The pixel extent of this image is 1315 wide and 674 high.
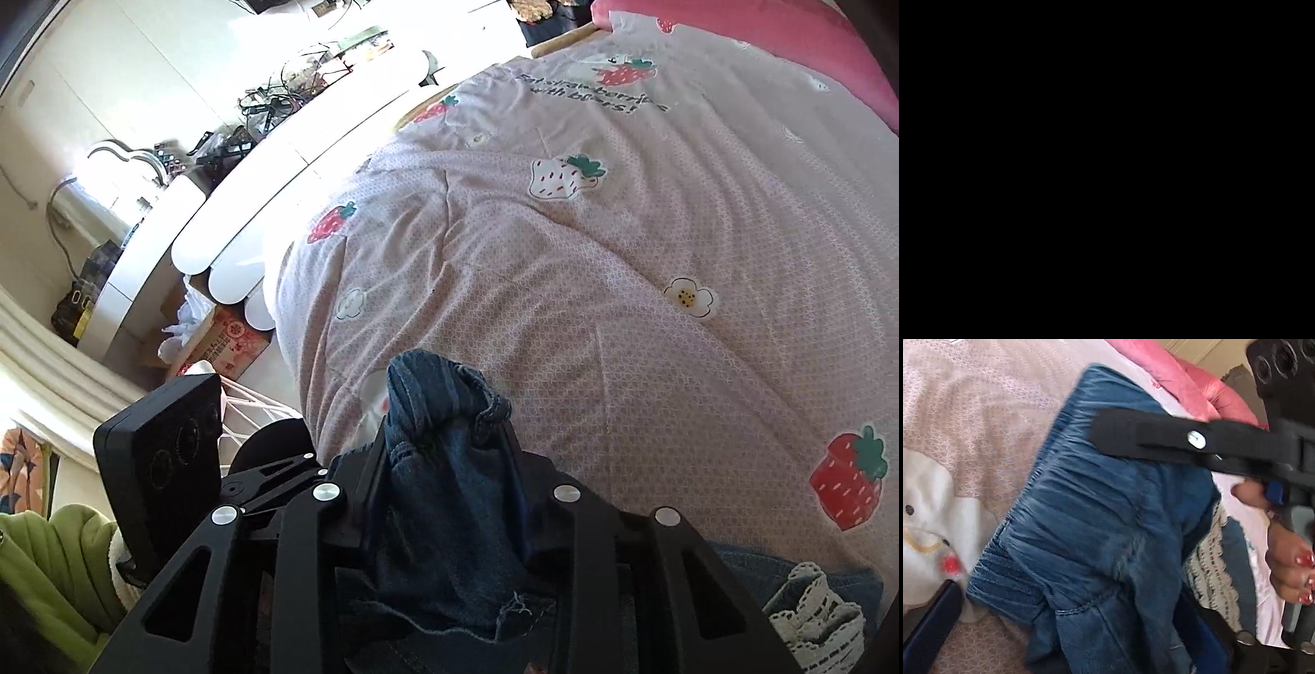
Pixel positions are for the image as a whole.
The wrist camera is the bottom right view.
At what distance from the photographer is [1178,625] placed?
102 millimetres

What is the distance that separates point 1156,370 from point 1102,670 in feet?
2.689

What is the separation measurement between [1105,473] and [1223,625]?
0.069 m

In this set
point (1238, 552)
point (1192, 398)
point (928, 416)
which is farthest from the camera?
point (1192, 398)

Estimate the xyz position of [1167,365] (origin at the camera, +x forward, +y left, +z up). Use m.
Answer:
(0.733, -0.206, 0.449)

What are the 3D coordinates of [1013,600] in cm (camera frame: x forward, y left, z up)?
(9.9, 4.0, -4.0)

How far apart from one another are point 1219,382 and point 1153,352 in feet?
1.926

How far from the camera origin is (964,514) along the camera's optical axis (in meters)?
0.114

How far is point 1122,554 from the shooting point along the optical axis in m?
0.090

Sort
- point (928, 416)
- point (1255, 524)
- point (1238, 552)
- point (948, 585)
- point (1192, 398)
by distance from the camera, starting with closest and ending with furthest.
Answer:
point (948, 585)
point (928, 416)
point (1238, 552)
point (1255, 524)
point (1192, 398)

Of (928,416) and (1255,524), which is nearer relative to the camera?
(928,416)

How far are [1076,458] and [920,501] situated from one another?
0.257 feet

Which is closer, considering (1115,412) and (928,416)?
(1115,412)

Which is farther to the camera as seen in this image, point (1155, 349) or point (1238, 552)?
point (1155, 349)

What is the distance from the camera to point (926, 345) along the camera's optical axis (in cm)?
15.6

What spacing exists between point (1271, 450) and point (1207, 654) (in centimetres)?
7.3

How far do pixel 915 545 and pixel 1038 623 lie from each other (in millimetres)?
65

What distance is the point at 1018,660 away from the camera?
0.334ft

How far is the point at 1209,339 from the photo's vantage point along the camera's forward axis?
242.8cm

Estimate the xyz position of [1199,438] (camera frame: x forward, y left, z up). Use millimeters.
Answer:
(87, -34, 24)

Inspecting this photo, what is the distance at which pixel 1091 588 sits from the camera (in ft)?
0.285

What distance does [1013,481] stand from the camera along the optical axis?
152 mm

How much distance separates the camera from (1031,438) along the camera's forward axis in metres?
0.188
